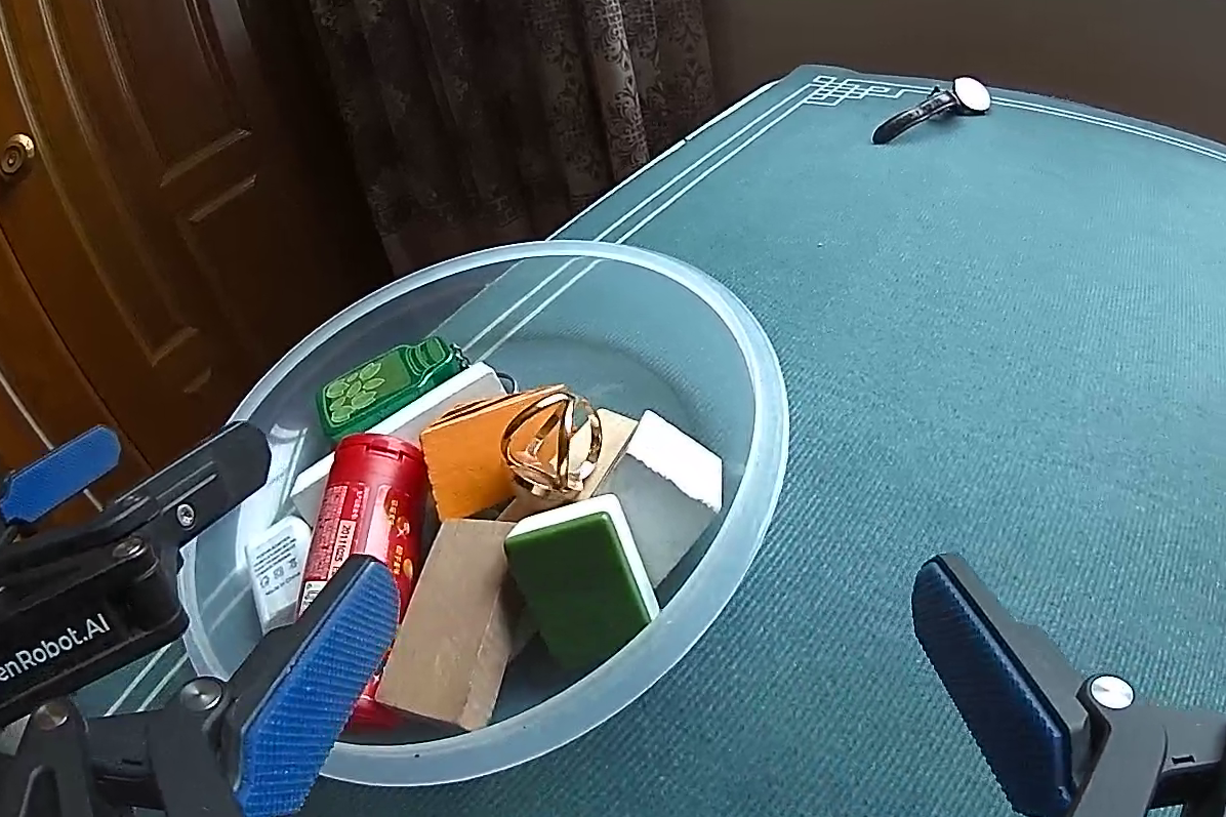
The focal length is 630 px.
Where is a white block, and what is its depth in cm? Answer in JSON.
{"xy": [668, 480], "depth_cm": 16.4}
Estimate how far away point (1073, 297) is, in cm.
23.5
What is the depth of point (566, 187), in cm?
90.8
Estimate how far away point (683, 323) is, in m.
0.240
